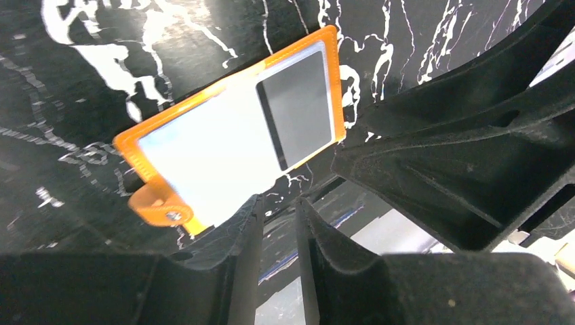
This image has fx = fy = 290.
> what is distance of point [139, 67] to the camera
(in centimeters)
15.2 cm
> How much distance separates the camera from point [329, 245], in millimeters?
82 mm
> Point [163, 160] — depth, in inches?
7.1 in
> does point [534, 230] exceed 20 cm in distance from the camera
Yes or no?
no
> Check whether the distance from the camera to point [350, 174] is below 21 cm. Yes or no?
yes
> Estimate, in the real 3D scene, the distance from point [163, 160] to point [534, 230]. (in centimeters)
19.1 cm
